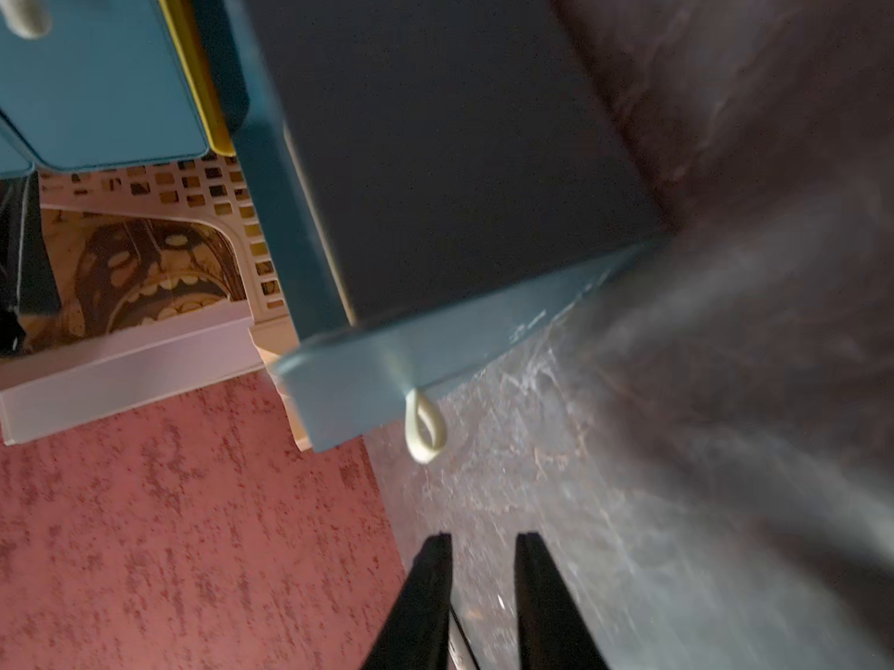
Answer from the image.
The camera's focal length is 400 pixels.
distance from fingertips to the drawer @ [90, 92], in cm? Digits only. 23.8
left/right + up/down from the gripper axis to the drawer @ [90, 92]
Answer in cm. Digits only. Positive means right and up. [-17.0, 9.9]
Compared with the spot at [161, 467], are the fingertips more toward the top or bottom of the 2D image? bottom
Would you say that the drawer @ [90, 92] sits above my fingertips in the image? yes
